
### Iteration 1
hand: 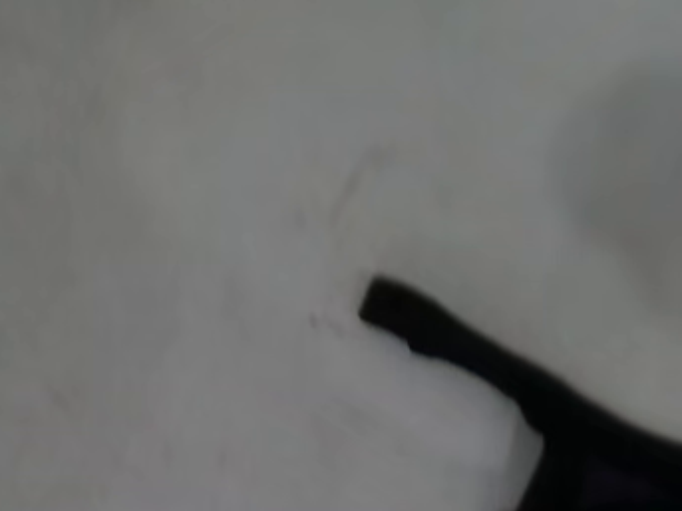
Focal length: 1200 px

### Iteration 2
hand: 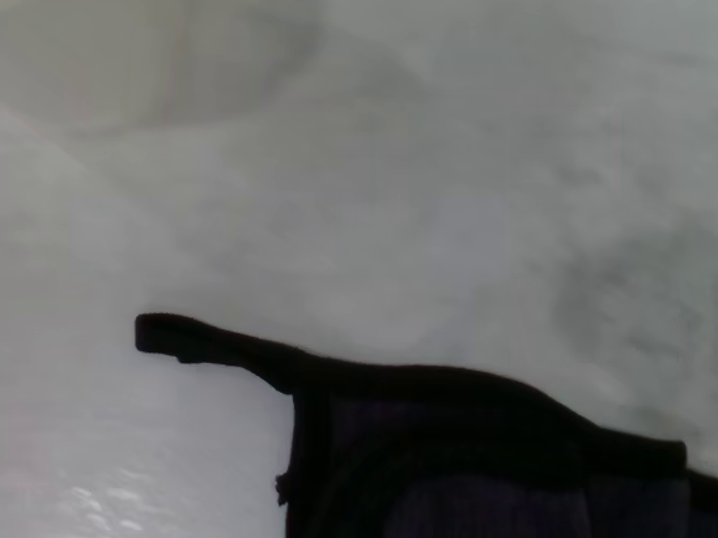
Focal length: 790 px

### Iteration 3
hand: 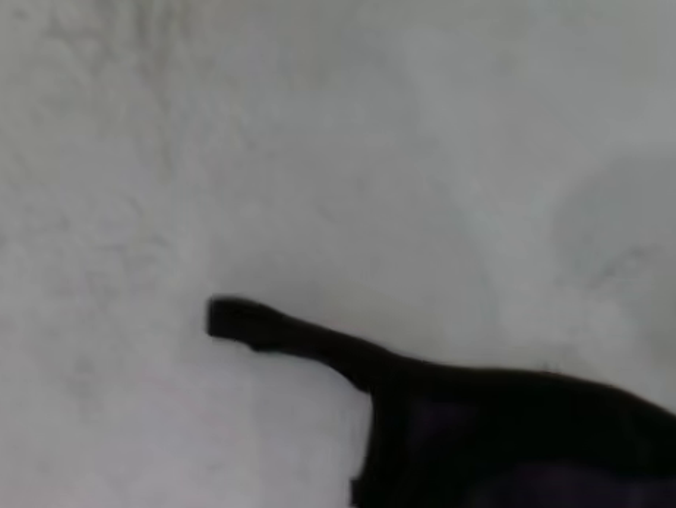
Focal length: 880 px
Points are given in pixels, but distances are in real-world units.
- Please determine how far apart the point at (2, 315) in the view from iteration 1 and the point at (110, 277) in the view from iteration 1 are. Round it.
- Best guess: 2 centimetres.
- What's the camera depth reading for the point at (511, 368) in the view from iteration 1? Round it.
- I'd estimate 25 centimetres.
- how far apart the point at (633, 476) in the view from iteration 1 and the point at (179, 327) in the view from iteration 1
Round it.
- Looks like 10 centimetres.
